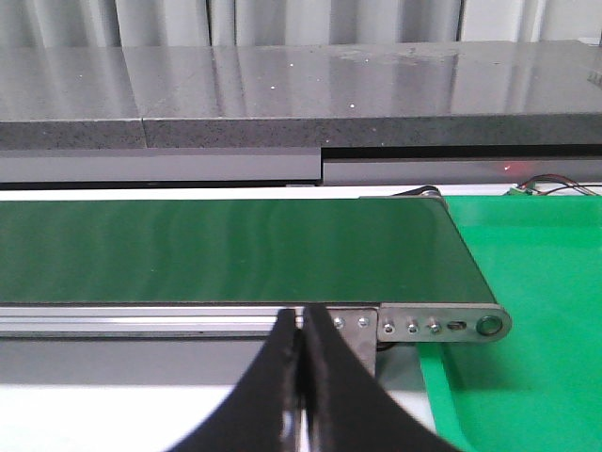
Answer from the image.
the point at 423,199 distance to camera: 16.5 in
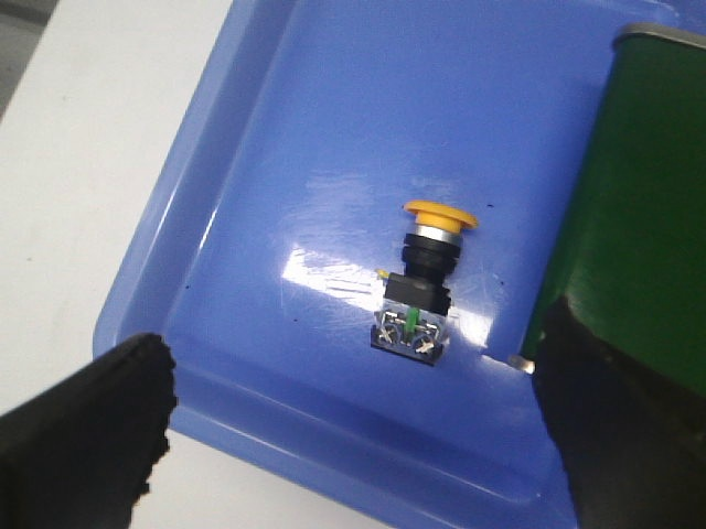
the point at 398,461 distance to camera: 11.0 in
